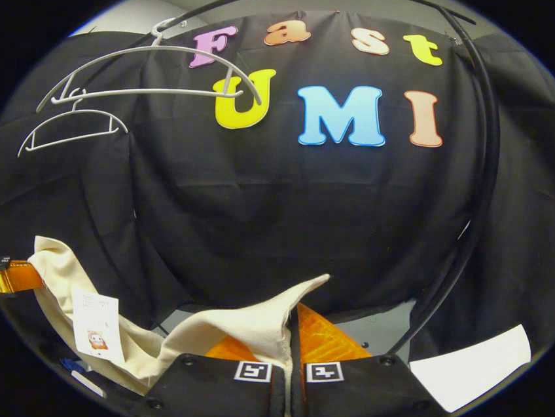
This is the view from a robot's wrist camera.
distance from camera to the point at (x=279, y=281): 93 centimeters
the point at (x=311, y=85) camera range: 67 centimeters
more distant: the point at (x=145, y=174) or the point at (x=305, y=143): the point at (x=145, y=174)
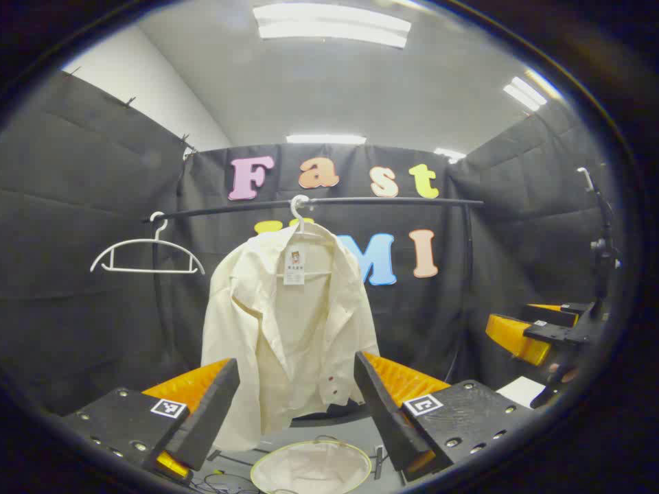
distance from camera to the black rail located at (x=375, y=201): 61 centimeters
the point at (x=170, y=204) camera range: 113 centimeters
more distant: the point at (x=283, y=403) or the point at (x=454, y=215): the point at (x=454, y=215)
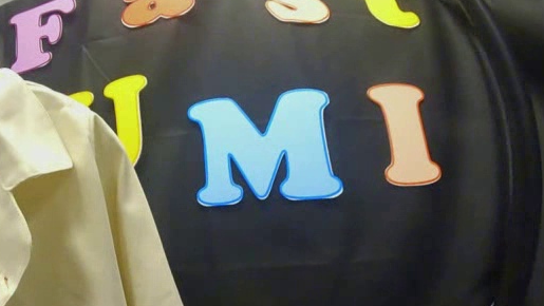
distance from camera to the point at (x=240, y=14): 84 centimeters
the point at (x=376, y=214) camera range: 76 centimeters
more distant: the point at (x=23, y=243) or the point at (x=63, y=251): the point at (x=63, y=251)
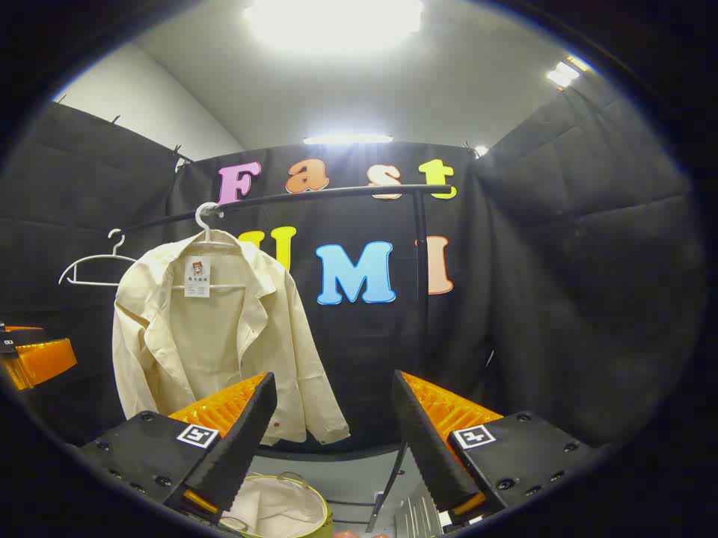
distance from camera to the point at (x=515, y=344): 78 centimeters
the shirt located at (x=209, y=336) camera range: 40 centimeters
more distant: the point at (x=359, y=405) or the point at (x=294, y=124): the point at (x=294, y=124)
